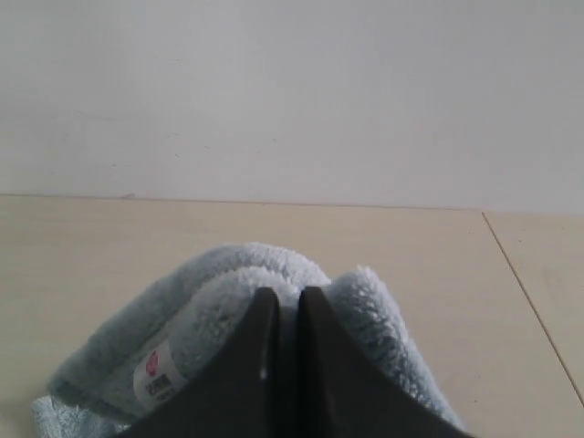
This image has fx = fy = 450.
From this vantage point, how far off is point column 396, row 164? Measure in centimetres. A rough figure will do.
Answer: 68 cm
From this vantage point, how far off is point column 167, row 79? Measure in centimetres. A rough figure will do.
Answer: 59 cm
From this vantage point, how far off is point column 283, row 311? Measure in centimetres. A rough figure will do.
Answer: 11 cm
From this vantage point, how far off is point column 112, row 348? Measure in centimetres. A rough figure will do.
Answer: 14 cm
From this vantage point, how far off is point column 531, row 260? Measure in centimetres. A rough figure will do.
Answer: 67 cm
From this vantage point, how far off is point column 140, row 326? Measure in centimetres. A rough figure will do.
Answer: 13 cm
